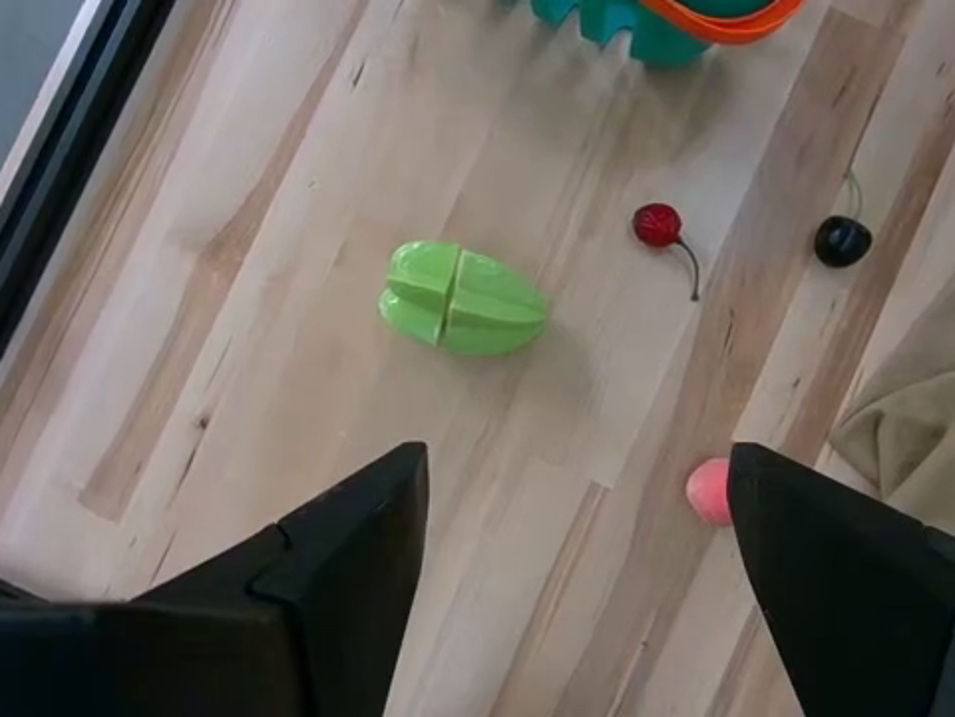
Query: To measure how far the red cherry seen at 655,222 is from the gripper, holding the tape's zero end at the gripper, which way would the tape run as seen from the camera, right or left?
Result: Right
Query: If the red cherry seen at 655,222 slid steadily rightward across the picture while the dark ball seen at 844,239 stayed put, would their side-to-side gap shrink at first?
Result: Yes
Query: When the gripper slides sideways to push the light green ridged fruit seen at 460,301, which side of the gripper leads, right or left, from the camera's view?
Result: Left
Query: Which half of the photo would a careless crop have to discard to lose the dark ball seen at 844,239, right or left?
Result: Right
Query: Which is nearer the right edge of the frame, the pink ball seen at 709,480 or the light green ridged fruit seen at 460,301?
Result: The pink ball
